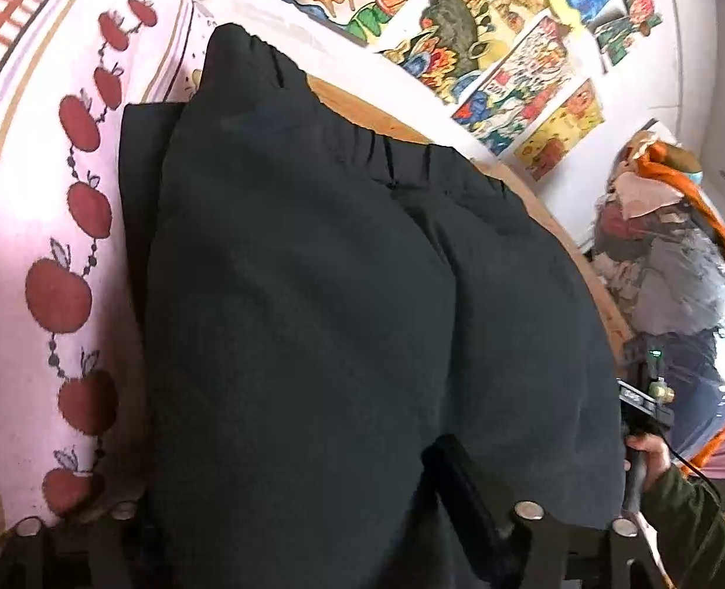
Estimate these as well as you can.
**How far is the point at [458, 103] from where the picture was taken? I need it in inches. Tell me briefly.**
The depth is 27.0 inches.

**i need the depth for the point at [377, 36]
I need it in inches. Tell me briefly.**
Looks like 19.2 inches.

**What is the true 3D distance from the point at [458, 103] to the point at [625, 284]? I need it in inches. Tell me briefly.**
About 20.4 inches, straight-line.

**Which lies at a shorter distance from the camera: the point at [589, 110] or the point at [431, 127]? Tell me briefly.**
It's the point at [431, 127].

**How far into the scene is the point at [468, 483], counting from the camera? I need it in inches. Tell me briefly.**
About 3.1 inches from the camera.

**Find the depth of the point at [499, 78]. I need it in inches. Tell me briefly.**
Its depth is about 25.9 inches.

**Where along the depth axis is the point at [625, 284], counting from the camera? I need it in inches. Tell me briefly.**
I'd say 24.8 inches.

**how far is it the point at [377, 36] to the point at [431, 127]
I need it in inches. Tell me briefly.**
About 10.5 inches apart.

